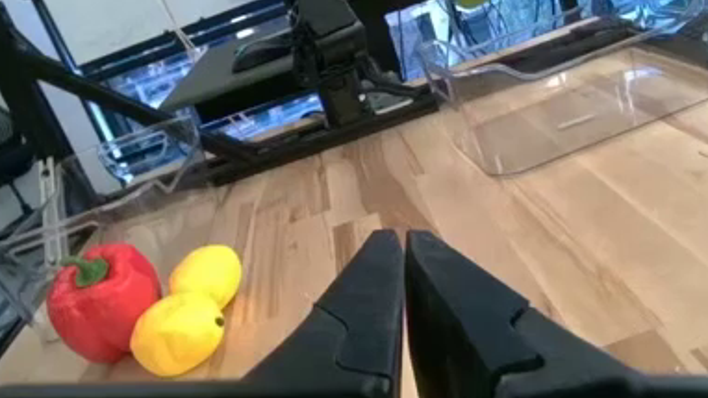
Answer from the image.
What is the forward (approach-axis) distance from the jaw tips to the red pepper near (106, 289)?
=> Estimated 10.9 inches.
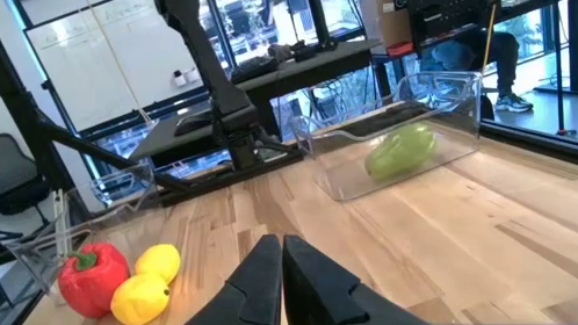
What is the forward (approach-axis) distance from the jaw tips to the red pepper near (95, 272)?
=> Estimated 10.9 inches.
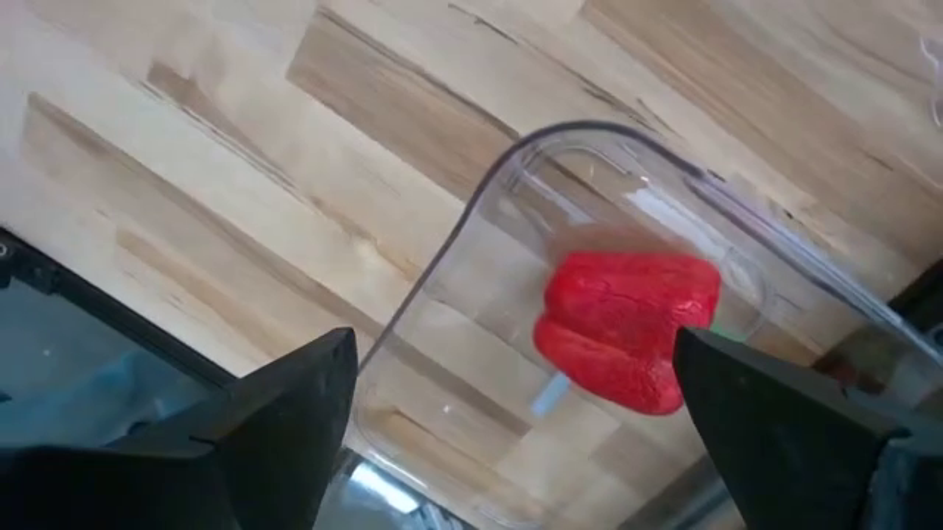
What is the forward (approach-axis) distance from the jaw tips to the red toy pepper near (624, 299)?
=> Estimated 3.4 inches.
